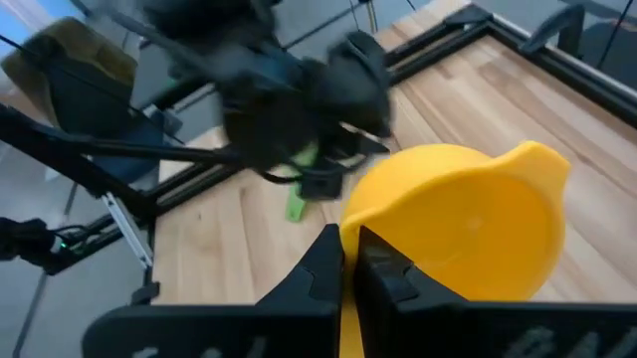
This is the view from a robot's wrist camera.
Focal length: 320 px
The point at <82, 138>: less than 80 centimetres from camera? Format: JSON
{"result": true}
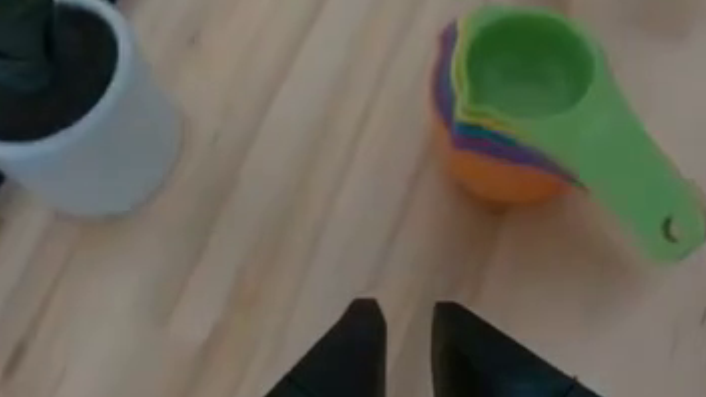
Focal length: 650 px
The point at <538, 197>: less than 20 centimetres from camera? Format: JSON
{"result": false}
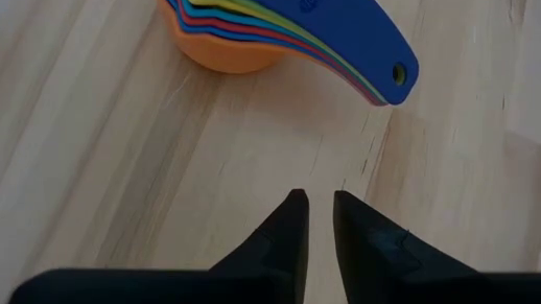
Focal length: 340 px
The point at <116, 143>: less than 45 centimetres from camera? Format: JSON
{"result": true}
